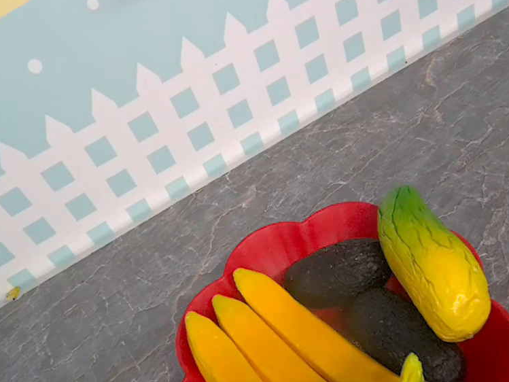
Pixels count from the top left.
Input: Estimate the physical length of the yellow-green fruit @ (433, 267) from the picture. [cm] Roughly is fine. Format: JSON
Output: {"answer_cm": 11}
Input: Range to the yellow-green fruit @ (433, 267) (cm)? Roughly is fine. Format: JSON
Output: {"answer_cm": 31}
